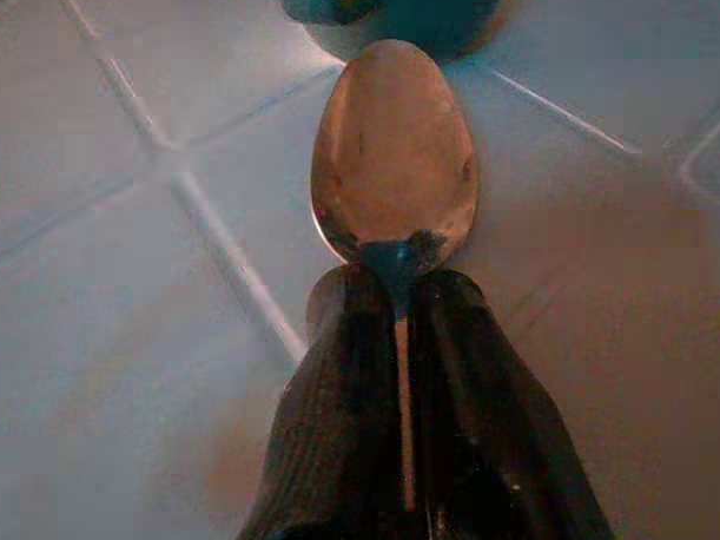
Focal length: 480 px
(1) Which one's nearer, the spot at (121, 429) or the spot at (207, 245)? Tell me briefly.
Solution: The spot at (121, 429) sits closer.
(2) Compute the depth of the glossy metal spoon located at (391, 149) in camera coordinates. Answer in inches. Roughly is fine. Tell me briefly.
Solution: The glossy metal spoon located at (391, 149) sits about 5in away.
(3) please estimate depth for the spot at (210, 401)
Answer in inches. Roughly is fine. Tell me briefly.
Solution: Around 4in.
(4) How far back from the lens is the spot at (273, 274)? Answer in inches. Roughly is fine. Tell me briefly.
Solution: It's 4in away.
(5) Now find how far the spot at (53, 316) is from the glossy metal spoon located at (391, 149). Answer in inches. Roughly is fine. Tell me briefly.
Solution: They're about 3in apart.
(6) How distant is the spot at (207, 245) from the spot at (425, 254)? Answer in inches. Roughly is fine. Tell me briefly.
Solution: approx 2in
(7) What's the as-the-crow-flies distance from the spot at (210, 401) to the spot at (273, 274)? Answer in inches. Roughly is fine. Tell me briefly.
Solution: It's about 1in.
